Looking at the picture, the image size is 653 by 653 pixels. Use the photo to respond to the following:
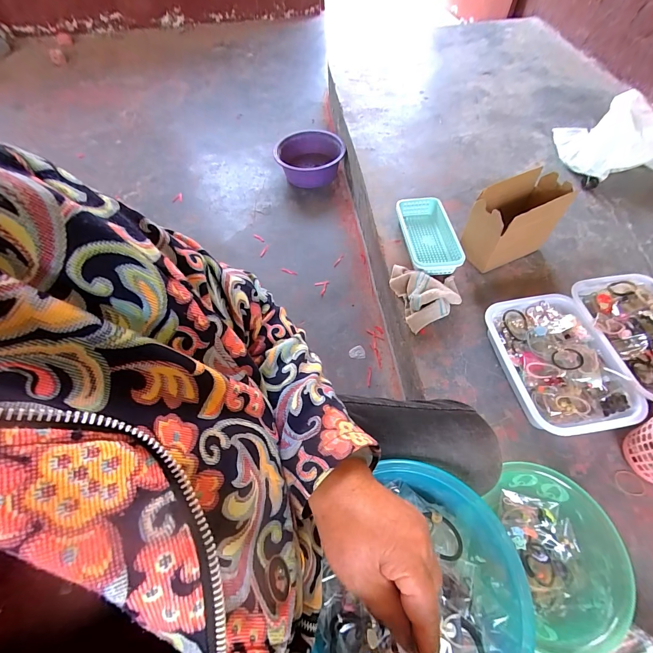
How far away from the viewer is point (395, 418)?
40.4 centimetres

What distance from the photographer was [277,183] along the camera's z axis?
4.566 feet

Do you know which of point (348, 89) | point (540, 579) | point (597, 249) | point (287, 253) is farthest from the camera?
point (348, 89)

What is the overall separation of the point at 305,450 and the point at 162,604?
0.133 m

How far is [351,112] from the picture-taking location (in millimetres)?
1308

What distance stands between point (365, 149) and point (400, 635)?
1.298 meters

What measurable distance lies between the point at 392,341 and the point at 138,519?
84.6 centimetres

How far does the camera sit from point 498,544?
332 millimetres

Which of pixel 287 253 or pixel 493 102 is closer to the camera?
pixel 287 253

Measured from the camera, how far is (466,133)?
116.9cm

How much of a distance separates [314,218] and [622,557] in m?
1.273

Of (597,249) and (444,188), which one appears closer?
(597,249)

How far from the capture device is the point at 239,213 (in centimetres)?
130.9

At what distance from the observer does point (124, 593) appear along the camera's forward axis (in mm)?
106

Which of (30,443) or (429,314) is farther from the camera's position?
(429,314)

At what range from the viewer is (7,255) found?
146mm

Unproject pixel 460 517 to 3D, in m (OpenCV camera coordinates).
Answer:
(0.161, 0.229, 0.379)

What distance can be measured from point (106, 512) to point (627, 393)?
795 millimetres

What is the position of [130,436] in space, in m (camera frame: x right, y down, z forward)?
(-0.078, 0.044, 0.129)

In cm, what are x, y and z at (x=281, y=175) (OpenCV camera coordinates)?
(-19.1, -65.1, 138.4)

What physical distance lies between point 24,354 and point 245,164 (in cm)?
162.2

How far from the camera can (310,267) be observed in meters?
1.131

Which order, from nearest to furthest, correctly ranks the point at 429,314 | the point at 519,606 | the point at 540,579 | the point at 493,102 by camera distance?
1. the point at 519,606
2. the point at 540,579
3. the point at 429,314
4. the point at 493,102
